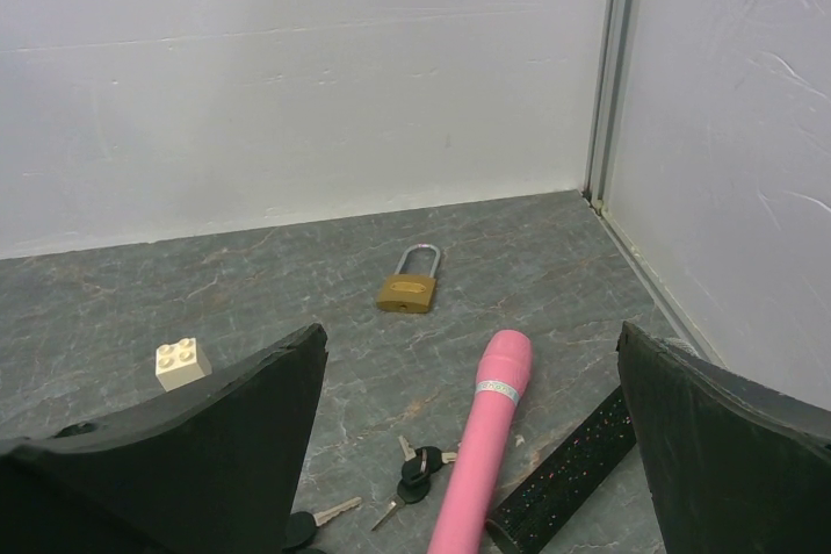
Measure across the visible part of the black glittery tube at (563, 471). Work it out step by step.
Real size: about 3.8 cm
Edge pixels: (548, 456), (588, 496)
Size in pixels = sqrt((588 - 548)^2 + (496 - 456)^2) = 57 px
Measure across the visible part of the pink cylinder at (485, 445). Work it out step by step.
Real size: about 3.2 cm
Edge pixels: (462, 439), (504, 451)
Size in pixels = sqrt((504 - 462)^2 + (451 - 439)^2) = 44 px
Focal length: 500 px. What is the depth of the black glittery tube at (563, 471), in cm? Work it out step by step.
Depth = focal length * real size / size in pixels = 500 * 3.8 / 57 = 33.3 cm
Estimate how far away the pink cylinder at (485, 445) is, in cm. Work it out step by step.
Depth = focal length * real size / size in pixels = 500 * 3.2 / 44 = 36.4 cm
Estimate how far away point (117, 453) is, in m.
0.064
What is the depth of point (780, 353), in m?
0.433
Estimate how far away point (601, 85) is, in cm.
65.8
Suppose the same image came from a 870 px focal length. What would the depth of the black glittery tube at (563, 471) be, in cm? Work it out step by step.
Depth = focal length * real size / size in pixels = 870 * 3.8 / 57 = 58.0 cm
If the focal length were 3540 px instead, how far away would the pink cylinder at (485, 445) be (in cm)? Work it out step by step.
Depth = focal length * real size / size in pixels = 3540 * 3.2 / 44 = 257.5 cm
